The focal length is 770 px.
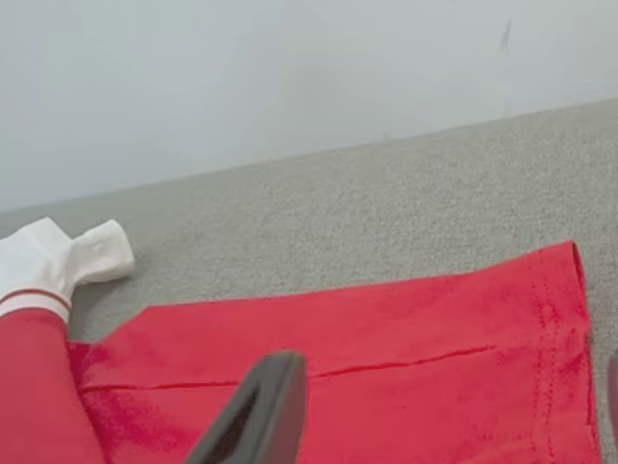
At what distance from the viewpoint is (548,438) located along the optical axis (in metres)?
0.210

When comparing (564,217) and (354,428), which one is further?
(564,217)

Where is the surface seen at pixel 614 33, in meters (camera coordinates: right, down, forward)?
(0.220, -0.147, 0.539)

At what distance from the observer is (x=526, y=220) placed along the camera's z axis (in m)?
0.321

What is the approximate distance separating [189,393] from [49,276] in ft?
0.399

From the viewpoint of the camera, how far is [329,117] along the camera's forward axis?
654 mm

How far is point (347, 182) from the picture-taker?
0.423 m

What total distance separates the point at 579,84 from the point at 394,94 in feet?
0.482

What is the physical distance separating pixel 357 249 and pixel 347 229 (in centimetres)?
2.4

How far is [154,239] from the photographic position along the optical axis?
44.6 cm

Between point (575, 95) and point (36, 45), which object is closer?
point (575, 95)

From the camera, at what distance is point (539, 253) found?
278mm

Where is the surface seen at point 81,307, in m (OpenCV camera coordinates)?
(-0.109, 0.038, 0.406)

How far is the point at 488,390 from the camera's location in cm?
24.1

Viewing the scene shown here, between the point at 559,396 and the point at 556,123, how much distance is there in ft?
0.730

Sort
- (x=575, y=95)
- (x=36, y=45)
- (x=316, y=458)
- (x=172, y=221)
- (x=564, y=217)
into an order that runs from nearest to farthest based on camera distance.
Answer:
(x=316, y=458) < (x=564, y=217) < (x=172, y=221) < (x=575, y=95) < (x=36, y=45)

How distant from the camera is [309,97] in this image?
0.650 m

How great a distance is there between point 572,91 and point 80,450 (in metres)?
0.443

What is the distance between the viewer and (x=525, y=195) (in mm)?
341

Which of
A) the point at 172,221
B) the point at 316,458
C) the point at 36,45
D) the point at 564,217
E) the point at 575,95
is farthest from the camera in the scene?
the point at 36,45

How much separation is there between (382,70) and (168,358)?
14.43 inches

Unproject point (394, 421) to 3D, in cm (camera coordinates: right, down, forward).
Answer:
(2.7, 6.2, 24.7)

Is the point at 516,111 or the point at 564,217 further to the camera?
the point at 516,111
